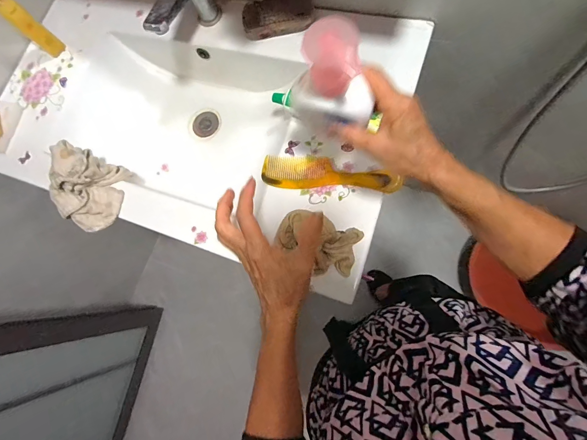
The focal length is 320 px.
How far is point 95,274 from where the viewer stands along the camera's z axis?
114.2 cm

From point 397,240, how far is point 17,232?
1.221 m

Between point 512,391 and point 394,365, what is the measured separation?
0.364 ft

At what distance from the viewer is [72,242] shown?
1.044 m

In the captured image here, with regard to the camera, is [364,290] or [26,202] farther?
[364,290]

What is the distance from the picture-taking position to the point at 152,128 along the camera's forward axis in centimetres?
69.8

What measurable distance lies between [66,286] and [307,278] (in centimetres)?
106.4

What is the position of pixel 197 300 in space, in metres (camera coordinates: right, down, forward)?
(-0.419, 0.340, 1.392)

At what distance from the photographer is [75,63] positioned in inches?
24.44

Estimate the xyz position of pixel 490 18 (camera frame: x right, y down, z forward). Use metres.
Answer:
(0.321, -0.334, 0.530)

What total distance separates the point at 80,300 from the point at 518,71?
1.359 meters

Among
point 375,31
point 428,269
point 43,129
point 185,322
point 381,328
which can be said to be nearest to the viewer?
point 381,328

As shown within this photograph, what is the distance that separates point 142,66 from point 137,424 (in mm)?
1267

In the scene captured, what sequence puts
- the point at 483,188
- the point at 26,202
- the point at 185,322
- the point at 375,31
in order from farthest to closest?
the point at 185,322, the point at 26,202, the point at 375,31, the point at 483,188

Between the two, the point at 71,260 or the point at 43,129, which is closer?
the point at 43,129

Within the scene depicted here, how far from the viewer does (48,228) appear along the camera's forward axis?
3.157 ft

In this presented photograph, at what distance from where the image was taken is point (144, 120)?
689mm

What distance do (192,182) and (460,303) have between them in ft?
1.687

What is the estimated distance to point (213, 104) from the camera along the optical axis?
2.263 ft

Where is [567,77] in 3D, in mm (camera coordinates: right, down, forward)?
(429, -229, 524)

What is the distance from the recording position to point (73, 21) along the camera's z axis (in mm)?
627

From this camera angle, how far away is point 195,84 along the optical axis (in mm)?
690

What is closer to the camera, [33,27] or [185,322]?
[33,27]
